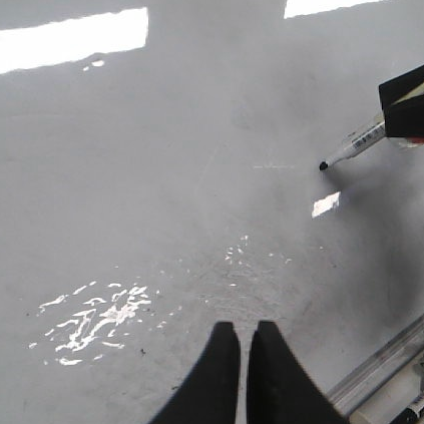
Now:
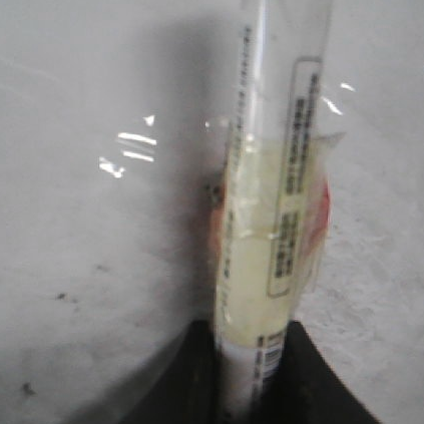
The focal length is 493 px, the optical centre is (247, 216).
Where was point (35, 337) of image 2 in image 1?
[140, 329]
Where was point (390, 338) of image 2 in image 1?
[289, 317]
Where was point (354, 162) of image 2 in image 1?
[248, 239]
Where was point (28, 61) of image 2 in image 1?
[123, 223]
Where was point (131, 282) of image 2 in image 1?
[171, 302]
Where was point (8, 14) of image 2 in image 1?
[115, 209]
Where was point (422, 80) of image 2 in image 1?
[266, 202]
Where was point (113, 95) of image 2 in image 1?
[152, 230]
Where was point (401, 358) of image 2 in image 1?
[298, 327]
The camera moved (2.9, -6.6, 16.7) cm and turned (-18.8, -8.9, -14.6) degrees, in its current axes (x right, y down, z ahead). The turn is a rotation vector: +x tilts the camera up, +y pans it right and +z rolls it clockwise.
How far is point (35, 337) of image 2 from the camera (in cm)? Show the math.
In image 1: (140, 329)
Lens distortion: small
Without the rotation = (140, 329) rotated by (18.8, 8.9, 14.6) degrees = (215, 146)
Parallax in y = 146 - 337 = -191 px
Pixels from centre = 146 - 216 = -70 px
Depth = (focal length * move down - pixels from centre * move ahead) / parallax = (493 * (-6.6) - (-70) * 16.7) / (-191) = (-3253.8 - (-1169)) / (-191) = -2084.8 / (-191) = 10.9 cm
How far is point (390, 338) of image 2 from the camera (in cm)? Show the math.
In image 1: (289, 317)
Lens distortion: small
Without the rotation = (289, 317) rotated by (18.8, 8.9, 14.6) degrees = (360, 173)
Parallax in y = 173 - 338 = -165 px
Pixels from centre = 173 - 216 = -43 px
Depth = (focal length * move down - pixels from centre * move ahead) / parallax = (493 * (-6.6) - (-43) * 16.7) / (-165) = (-3253.8 - (-718.1)) / (-165) = -2535.7 / (-165) = 15.4 cm
